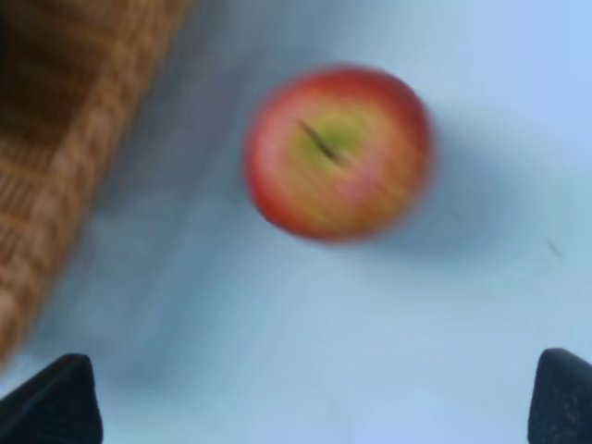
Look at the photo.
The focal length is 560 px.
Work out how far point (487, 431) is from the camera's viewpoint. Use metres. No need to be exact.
0.29m
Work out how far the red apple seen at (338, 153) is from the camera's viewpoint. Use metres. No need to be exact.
0.22m
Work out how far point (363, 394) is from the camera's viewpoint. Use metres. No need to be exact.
0.30m
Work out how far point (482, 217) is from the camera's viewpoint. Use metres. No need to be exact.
0.29m
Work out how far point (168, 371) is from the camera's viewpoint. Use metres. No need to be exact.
0.30m
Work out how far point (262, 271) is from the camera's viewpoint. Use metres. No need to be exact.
0.30m
